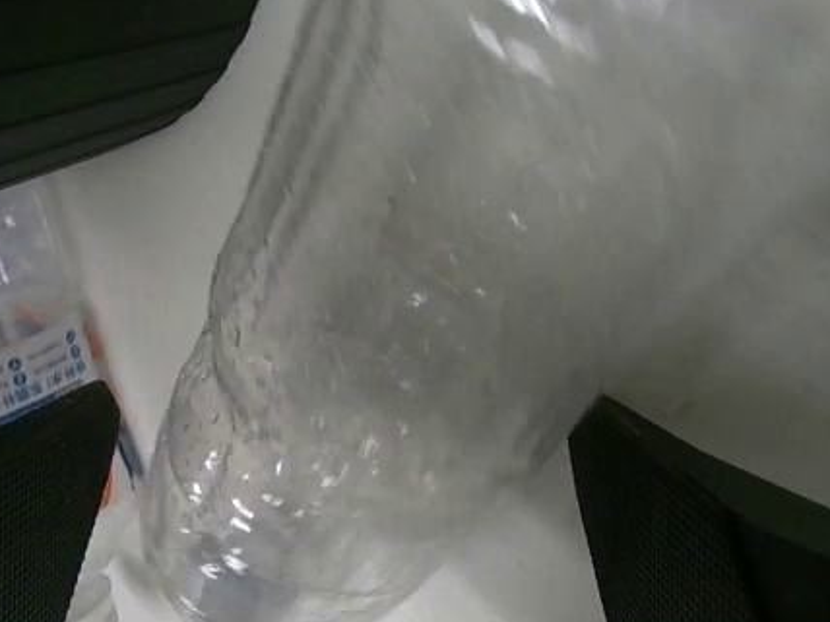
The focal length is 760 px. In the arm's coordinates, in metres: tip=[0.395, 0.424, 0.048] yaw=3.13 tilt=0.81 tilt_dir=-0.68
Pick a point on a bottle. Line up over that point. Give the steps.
Bottle: at (412, 320)
Spot straight below the gripper: (402, 359)
Gap right in the image ≈ 0.001 m
Gap up in the image ≈ 0.009 m
Image right, in the arm's axes = (cos(yaw), sin(yaw)) = (cos(3.13), sin(3.13)) = (-1.000, 0.012)
Image up, in the arm's axes = (-sin(yaw), cos(yaw)) = (-0.012, -1.000)
Move = gap right × image right + gap up × image up = 0.001 × (-1.000, 0.012) + 0.009 × (-0.012, -1.000) = (-0.001, -0.009) m
Goal = tip + move = (0.395, 0.424) + (-0.001, -0.009) = (0.394, 0.415) m
Length of the move = √((-0.001)² + (-0.009)²) = 0.009 m
Lined up to begin with (within 0.02 m)? 0.009 < 0.02, so yes
